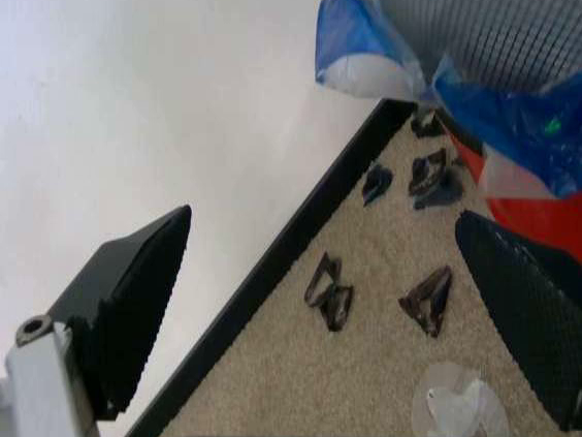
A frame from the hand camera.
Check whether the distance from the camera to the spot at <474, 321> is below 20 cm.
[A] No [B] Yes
[A]
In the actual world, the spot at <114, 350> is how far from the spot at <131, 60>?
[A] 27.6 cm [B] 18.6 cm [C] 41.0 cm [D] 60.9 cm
[C]
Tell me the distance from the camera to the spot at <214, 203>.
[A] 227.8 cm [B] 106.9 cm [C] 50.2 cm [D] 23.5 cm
[C]
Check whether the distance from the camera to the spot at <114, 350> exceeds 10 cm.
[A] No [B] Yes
[A]
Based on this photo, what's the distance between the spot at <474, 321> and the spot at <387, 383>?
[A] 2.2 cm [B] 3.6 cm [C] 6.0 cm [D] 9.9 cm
[D]
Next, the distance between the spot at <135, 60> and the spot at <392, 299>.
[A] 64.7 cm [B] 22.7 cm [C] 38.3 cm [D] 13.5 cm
[C]
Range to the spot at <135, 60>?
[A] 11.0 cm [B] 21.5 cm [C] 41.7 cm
[C]
